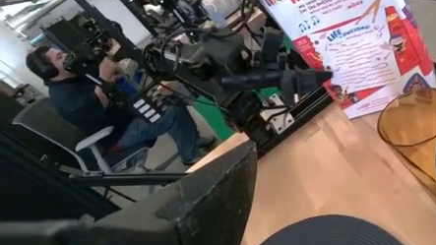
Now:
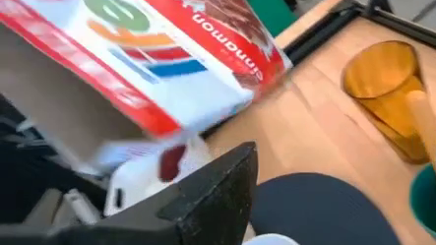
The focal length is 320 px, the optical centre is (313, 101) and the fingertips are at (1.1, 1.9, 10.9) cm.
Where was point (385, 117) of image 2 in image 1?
[420, 164]
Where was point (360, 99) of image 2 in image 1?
[396, 146]
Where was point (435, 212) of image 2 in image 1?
out of view
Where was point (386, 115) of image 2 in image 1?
[421, 161]
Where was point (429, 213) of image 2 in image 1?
out of view
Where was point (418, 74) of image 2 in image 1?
out of view
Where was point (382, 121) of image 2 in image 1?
[418, 168]
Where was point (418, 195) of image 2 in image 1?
out of view
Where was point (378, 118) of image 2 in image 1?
[414, 165]
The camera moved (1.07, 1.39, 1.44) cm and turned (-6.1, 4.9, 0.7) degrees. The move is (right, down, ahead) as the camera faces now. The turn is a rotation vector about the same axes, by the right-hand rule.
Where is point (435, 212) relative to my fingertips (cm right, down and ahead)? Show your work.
Match in image 1: out of view, so can't triangulate
Estimated depth ≈ 32.4 cm
Right of the camera = (x - centre x) × depth / focal length = (435 - 313) × 32.4 / 320 = 12.4 cm
Down from the camera = (y - centre y) × depth / focal length = (212 - 101) × 32.4 / 320 = 11.2 cm
From the fingertips = (right, down, depth) - fingertips = (12.4, 11.2, 32.4) - (1.1, 1.9, 10.9) = (11.3, 9.3, 21.5) cm
Between the fingers? no
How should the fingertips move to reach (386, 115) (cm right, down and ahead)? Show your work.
Match in image 1: (421, 161)
Lens distortion: small
Without the rotation = (421, 161) rotated by (6.1, -4.9, -0.7) degrees = (391, 124)
Disparity in y = 124 - 115 = 9 px, too small to triangulate
Estimated depth ≈ 35.4 cm
Right of the camera = (x - centre x) × depth / focal length = (386 - 313) × 35.4 / 320 = 8.1 cm
Down from the camera = (y - centre y) × depth / focal length = (115 - 101) × 35.4 / 320 = 1.5 cm
From the fingertips = (right, down, depth) - fingertips = (8.1, 1.5, 35.4) - (1.1, 1.9, 10.9) = (7.0, -0.4, 24.5) cm
Between the fingers? no
